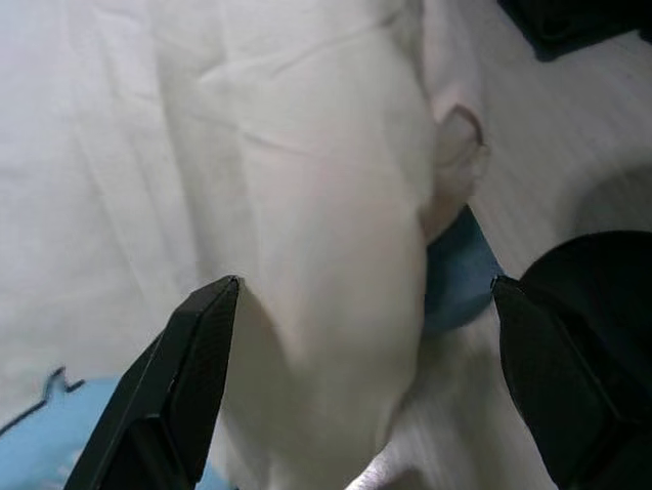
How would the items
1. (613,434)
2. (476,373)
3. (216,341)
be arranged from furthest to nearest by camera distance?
1. (476,373)
2. (216,341)
3. (613,434)

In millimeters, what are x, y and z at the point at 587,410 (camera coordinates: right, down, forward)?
(46, 29, 73)

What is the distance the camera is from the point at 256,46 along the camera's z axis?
4.80 inches

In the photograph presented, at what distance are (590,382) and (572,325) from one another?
0.045 feet

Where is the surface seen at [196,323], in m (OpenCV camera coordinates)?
(-0.025, 0.015, 0.080)

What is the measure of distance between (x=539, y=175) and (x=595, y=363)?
605 millimetres

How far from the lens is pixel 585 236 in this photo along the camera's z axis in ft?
1.760

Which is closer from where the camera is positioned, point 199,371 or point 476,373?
point 199,371

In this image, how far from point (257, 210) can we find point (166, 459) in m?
0.071

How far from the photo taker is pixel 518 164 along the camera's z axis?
61.9cm

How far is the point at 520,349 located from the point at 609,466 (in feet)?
0.095

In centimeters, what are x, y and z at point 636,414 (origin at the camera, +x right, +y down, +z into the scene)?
(5.0, 2.7, 6.7)

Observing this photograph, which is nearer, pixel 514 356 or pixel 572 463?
pixel 572 463

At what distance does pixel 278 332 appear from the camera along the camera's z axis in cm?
11.7

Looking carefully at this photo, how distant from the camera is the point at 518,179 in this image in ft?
1.987

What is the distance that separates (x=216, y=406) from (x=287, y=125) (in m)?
0.078

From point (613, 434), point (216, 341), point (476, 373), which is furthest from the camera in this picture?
point (476, 373)

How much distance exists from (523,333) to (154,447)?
7.9 centimetres

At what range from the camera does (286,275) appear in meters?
0.120

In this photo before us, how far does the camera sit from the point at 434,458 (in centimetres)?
47.1

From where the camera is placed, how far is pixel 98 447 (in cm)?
6.3

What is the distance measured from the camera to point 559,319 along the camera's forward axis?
3.35 inches

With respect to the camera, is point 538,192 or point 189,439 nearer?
point 189,439
